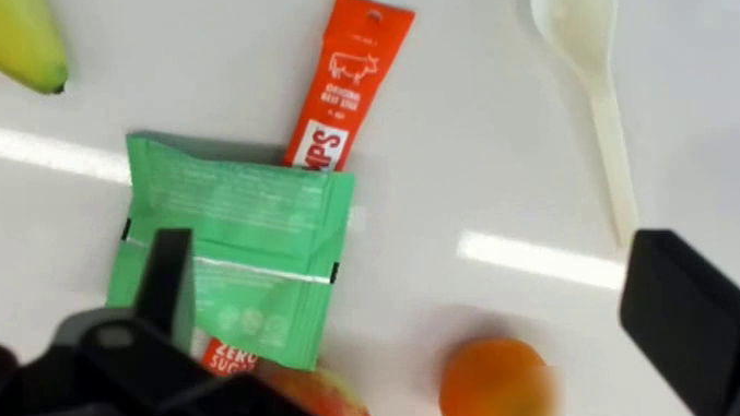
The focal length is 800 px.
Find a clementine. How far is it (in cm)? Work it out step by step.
Pixel: (493, 383)
Edge pixels: (441, 381), (553, 393)
Size in the image = sqrt((553 - 441)**2 + (393 - 381)**2) = 113 px
Actual size ~ 5.0 cm
Distance = focal length * actual size / size in the image = 800 * 5.0 / 113 = 35.4 cm
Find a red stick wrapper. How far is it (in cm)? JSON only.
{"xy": [353, 73], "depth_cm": 34.2}
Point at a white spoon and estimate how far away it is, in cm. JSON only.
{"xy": [588, 47], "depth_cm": 34.7}
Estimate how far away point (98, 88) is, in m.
0.35
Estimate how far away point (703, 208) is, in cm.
38.0
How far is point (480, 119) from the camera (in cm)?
36.1
